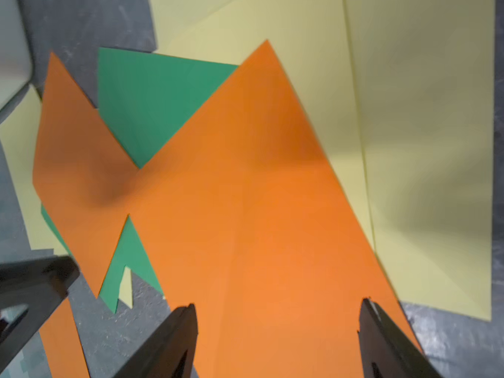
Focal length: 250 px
The gripper must shift which way to line up with the top orange sheet located at [257, 246], left or right? Left.
By how much, and which way, is the gripped orange sheet located at [84, 168] off to the side of the gripper? Left: 20.8 cm.
How far is the gripped orange sheet located at [84, 168] from where the picture was taken? 27.2 cm.
What's the approach-axis offset to the top orange sheet located at [257, 246] from the fingertips? 6.9 cm.
